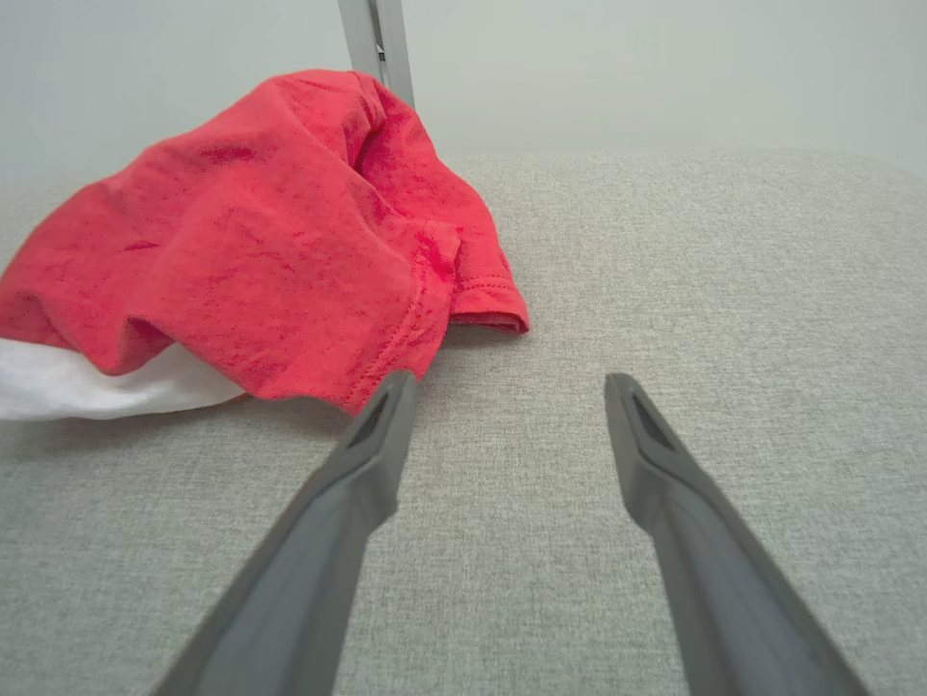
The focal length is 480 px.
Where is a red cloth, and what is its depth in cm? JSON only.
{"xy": [285, 243], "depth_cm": 17.0}
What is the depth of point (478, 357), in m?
0.215
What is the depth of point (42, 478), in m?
0.182
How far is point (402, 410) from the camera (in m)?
0.094
